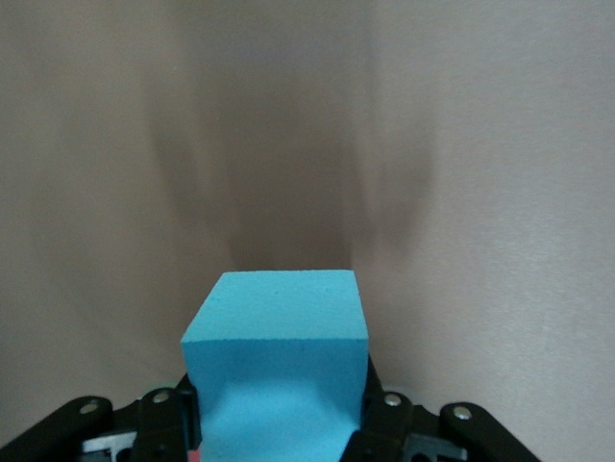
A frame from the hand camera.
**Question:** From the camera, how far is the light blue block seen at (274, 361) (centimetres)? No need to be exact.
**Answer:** Approx. 12 cm

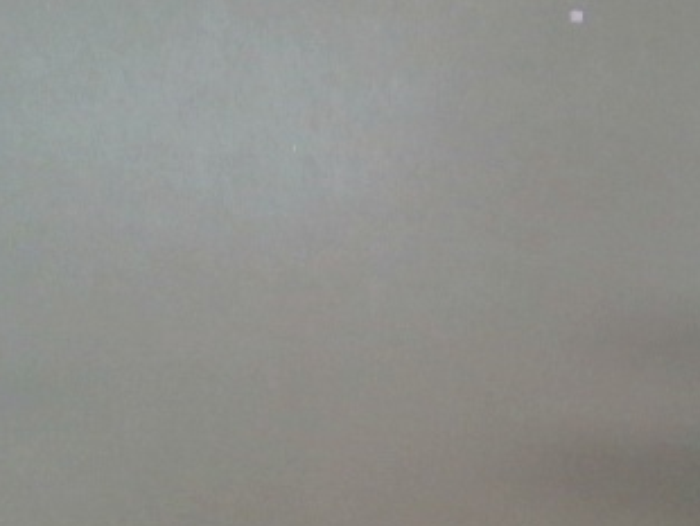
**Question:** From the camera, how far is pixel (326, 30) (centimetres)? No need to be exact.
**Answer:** Approx. 57 cm

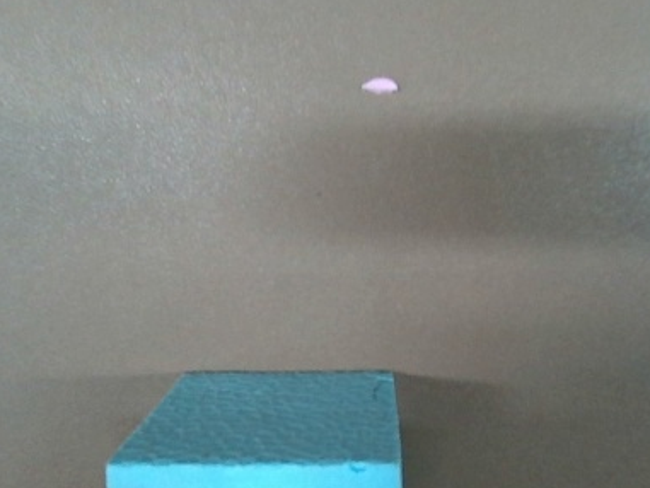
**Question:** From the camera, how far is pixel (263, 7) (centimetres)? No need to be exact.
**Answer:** Approx. 17 cm

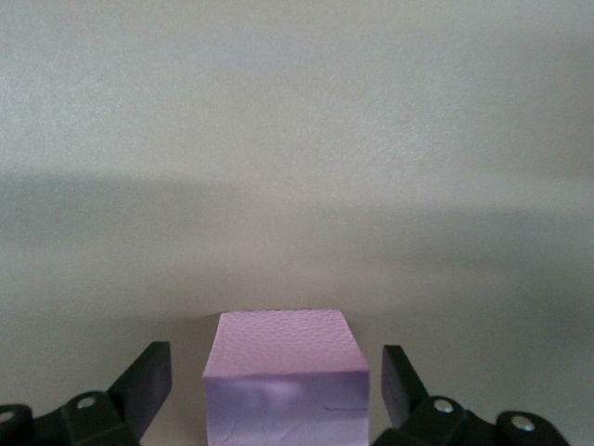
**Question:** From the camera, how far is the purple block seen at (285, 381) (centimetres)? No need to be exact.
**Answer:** Approx. 12 cm

